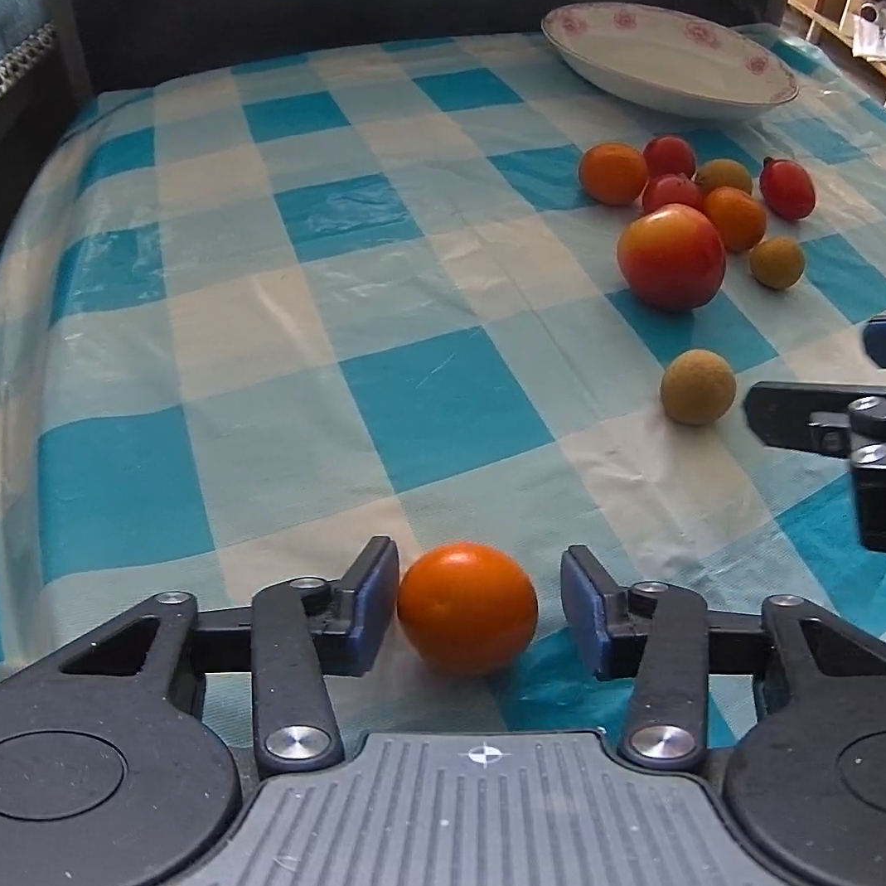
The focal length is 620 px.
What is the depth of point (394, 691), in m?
0.14
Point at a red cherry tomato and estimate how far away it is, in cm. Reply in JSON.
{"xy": [667, 153], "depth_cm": 27.6}
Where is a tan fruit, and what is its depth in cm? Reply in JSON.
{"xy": [694, 385], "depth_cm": 19.1}
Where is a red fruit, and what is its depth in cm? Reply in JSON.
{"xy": [786, 187], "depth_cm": 27.1}
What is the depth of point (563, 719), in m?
0.14
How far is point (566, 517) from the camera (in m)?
0.18
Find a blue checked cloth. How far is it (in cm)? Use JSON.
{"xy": [285, 311], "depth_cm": 21.3}
